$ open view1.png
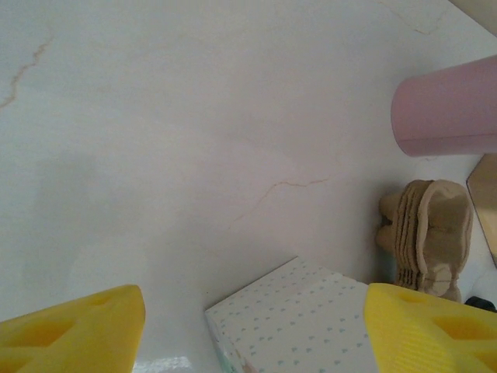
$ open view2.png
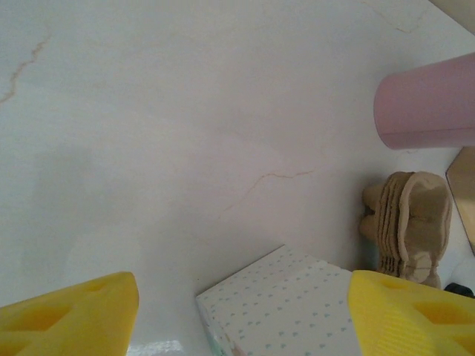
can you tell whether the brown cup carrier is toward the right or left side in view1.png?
right
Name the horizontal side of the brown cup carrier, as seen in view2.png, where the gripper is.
left
